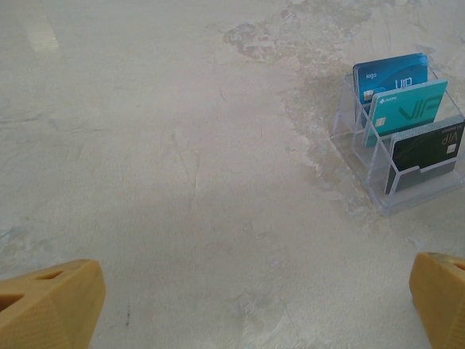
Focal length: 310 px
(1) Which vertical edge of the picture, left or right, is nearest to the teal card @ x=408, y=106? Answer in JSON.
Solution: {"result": "right"}
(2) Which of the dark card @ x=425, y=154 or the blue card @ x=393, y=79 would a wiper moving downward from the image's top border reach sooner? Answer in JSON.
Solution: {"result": "the blue card"}
